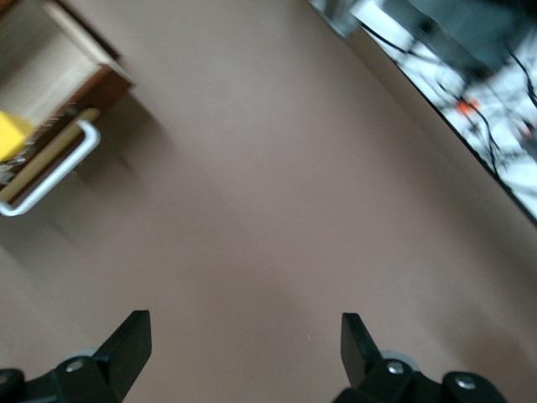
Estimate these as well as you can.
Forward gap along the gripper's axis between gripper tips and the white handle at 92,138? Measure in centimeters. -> 29.4 cm
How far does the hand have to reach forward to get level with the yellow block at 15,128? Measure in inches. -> 10.8 in
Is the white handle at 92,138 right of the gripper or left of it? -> Left
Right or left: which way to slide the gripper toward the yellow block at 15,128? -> Left
